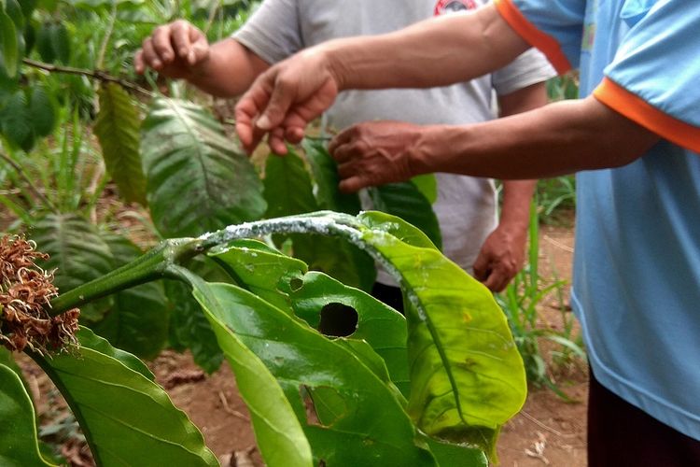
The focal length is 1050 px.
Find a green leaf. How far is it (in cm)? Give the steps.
Position in the image: (436, 327)
Endpoints: (332, 212), (509, 417)
Span in the image = sqrt((509 - 332)^2 + (417 - 212)^2) = 271 px
Real span ≈ 13.6 cm
Depth = focal length * real span / span in the image = 1050 * 13.6 / 271 = 52.7 cm
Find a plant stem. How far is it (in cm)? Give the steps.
Position in the image: (194, 247)
Endpoints: (51, 301), (351, 217)
Span in the image = sqrt((351 - 51)^2 + (301 - 217)^2) = 312 px
Real span ≈ 15.5 cm
Depth = focal length * real span / span in the image = 1050 * 15.5 / 312 = 52.2 cm
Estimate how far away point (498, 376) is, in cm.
52.8
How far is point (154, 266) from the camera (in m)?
0.519
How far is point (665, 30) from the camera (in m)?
0.757
